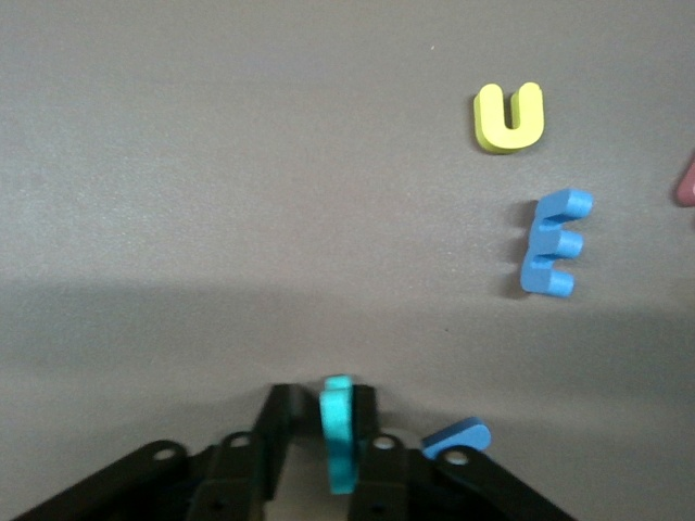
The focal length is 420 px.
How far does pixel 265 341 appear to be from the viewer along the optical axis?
0.158 m

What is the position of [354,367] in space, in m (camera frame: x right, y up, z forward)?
(0.001, -0.038, 0.158)

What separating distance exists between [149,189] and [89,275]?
39mm

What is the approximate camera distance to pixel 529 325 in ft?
0.523

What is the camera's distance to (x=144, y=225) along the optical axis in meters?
0.158

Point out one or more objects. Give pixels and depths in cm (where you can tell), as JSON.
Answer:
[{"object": "teal letter", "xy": [337, 435], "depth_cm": 13.8}, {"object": "blue letter", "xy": [455, 437]}]

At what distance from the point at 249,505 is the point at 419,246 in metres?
0.104

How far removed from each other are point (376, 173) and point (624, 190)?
3.79 inches

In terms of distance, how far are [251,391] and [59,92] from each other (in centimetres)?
13.5

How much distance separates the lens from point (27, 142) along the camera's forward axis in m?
0.158

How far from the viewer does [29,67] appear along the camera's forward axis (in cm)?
15.9

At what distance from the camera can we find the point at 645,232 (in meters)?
0.161

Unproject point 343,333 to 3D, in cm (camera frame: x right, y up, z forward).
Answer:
(-0.3, -2.6, 15.8)

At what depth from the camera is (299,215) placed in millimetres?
159

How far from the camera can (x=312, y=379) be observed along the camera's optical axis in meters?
0.158
